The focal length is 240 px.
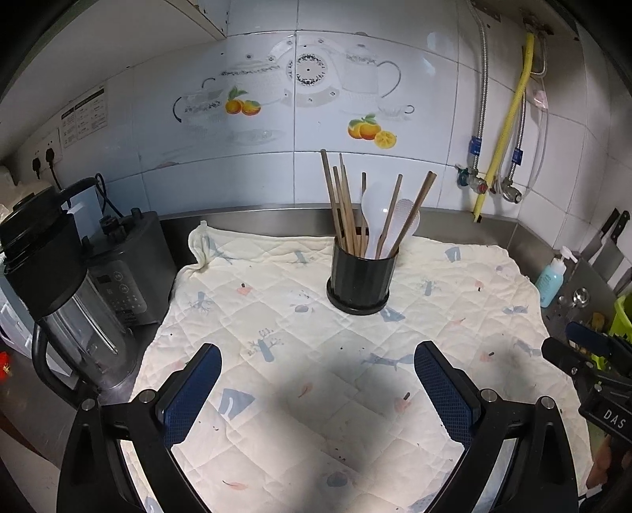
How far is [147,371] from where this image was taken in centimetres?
28.0

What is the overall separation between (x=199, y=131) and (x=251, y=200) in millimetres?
179

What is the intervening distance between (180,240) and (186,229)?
32 millimetres

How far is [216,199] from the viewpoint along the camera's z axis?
45.0 cm

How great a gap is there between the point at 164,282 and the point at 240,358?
208 mm

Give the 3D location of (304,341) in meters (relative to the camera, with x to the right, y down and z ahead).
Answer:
(-0.019, 0.099, 0.352)

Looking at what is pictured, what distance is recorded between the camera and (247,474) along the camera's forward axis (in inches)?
7.72

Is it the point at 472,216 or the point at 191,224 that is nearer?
the point at 191,224

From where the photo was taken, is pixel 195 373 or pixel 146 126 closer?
pixel 195 373

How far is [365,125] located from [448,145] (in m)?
0.20

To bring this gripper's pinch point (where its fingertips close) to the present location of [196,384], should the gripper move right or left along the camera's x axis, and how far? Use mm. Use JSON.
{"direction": "left", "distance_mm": 49}

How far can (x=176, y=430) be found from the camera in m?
0.06

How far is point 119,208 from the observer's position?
16.32 inches

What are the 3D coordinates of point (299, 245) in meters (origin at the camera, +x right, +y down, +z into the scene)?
(-0.036, -0.059, 0.495)

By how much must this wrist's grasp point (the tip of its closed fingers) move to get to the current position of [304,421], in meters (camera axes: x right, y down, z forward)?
(-0.015, 0.142, 0.125)

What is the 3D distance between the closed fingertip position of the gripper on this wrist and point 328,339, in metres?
0.24

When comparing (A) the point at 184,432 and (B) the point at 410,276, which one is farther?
(B) the point at 410,276

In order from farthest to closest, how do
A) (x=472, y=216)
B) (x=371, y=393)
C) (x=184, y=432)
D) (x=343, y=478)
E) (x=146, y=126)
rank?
(x=472, y=216) → (x=146, y=126) → (x=371, y=393) → (x=343, y=478) → (x=184, y=432)

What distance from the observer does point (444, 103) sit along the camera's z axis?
356 millimetres

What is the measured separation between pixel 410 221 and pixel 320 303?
0.20 metres

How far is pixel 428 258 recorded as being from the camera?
51.2cm

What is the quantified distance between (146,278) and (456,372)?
0.41 meters

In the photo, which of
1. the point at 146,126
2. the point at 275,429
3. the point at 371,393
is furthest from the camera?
the point at 146,126

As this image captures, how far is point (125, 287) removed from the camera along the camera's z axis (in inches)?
11.60

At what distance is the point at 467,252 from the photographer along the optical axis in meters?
0.52

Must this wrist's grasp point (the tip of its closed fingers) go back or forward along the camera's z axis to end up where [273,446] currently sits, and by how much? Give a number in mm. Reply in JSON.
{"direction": "forward", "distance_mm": 97}

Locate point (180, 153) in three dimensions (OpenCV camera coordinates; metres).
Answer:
(-0.266, -0.236, 0.377)
